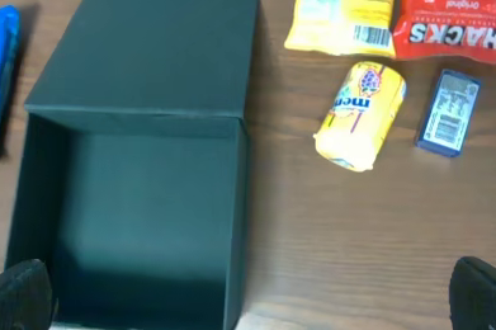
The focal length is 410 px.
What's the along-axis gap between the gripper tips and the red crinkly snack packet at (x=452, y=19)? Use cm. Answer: Roughly 34.4 centimetres ahead of the tips.
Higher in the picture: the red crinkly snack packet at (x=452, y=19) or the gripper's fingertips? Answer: In the picture, the red crinkly snack packet at (x=452, y=19) appears higher than the gripper's fingertips.
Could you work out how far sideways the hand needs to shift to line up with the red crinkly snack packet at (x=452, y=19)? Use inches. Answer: I'd say 8.0 inches to the right.
